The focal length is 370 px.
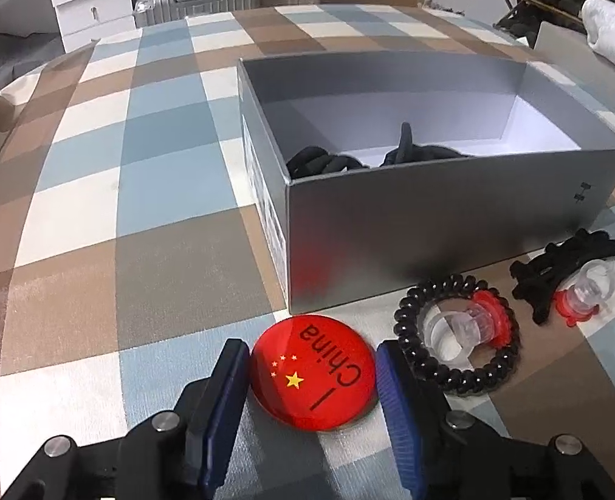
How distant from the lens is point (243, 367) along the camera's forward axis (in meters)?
0.108

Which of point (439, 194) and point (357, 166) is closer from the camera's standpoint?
point (439, 194)

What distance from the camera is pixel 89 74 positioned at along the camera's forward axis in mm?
317

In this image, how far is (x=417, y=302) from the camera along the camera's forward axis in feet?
0.454

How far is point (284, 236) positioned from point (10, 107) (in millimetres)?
374

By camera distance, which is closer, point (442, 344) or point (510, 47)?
point (442, 344)

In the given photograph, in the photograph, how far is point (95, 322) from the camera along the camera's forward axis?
135 mm

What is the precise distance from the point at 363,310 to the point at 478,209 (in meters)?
0.058

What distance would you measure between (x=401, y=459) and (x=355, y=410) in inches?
1.40

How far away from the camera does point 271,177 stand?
11.3 cm

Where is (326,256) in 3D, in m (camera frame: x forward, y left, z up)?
(0.119, -0.006, -0.002)

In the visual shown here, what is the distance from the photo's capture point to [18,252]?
158 mm

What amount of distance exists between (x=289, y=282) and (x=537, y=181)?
101mm

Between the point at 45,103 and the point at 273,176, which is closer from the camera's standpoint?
the point at 273,176

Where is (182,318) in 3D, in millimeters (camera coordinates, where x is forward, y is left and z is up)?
(139, 49, -26)

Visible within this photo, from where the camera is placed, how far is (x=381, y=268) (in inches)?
5.27

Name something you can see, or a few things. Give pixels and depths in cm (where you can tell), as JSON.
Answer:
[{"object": "checked cloth", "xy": [68, 239], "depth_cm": 16.5}, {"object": "coiled black ring", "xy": [457, 341]}, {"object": "red badge", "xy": [312, 373], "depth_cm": 11.5}, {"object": "grey box", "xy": [433, 207], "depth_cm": 11.5}]

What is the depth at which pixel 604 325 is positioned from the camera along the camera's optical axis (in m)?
0.137
